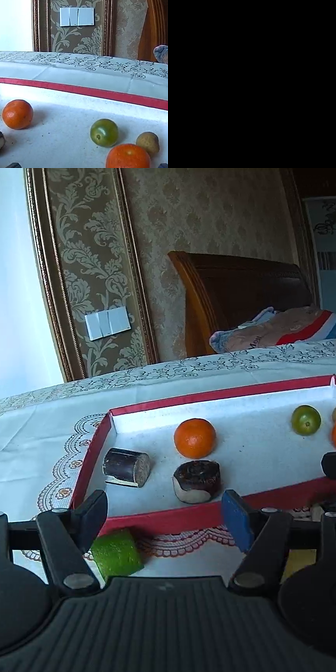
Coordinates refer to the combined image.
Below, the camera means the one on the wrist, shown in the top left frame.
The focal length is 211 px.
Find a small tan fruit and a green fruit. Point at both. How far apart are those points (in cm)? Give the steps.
Small tan fruit: pixel (148, 143), depth ~ 22.3 cm
Green fruit: pixel (104, 132), depth ~ 23.6 cm
Gap in the image plane ~ 4.9 cm
Depth gap = 23.6 - 22.3 = 1.3 cm
Straight-line distance = sqrt(gap in the image plane**2 + depth gap**2) = sqrt(4.9**2 + 1.3**2) = 5.1 cm
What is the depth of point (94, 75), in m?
0.46
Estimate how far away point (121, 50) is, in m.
1.18
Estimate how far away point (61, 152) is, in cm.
24.1
